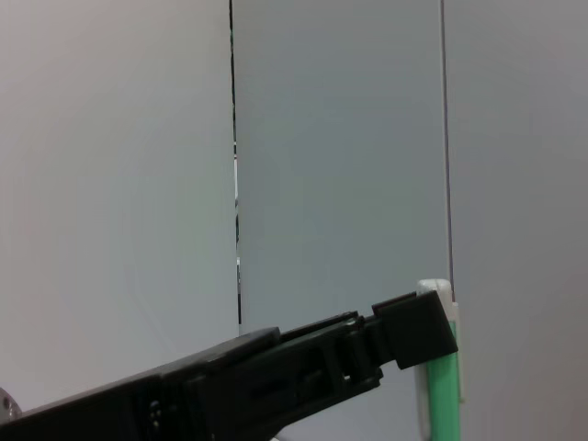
By my estimate, the spot at pixel (39, 403) is 26.8 inches from the camera.
As the crow flies, the spot at pixel (10, 272) to the spot at pixel (89, 133) is 7.7 inches.
The estimated depth of the spot at pixel (10, 272) from the camera is 26.3 inches.
Between the spot at pixel (400, 184) and the spot at pixel (266, 144), the one lying at greater depth is the spot at pixel (266, 144).
